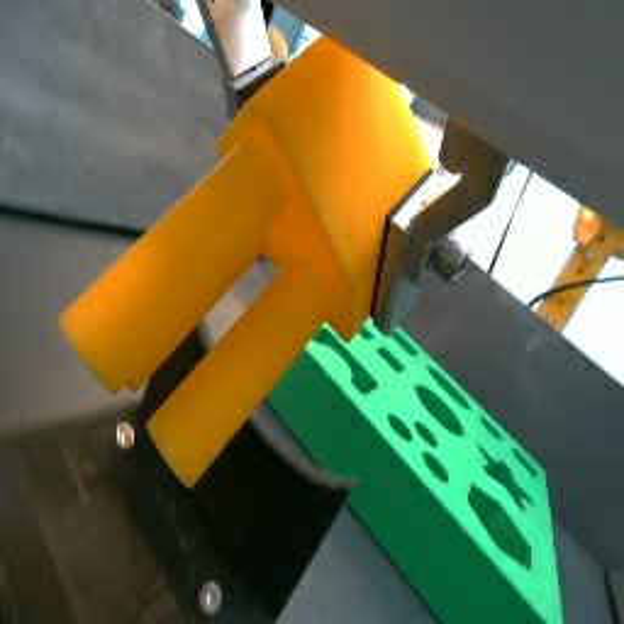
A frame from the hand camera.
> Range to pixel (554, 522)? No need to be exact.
From where the picture was taken, pixel (554, 522) is about 46 cm away.
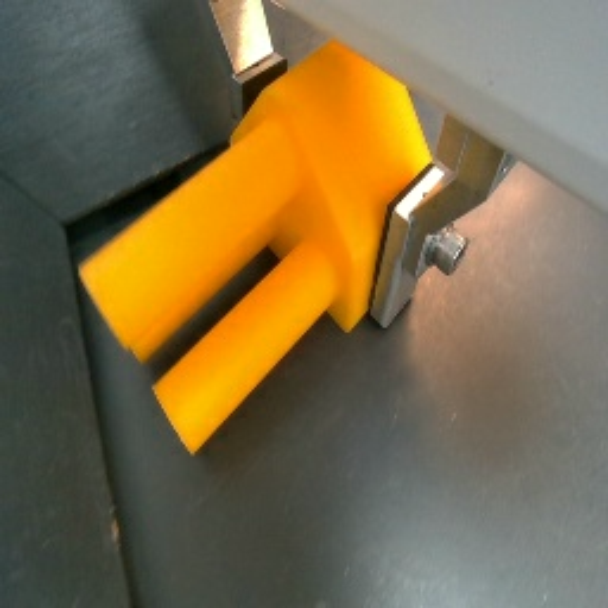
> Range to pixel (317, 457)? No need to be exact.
From where the picture was taken, pixel (317, 457) is about 12 cm away.
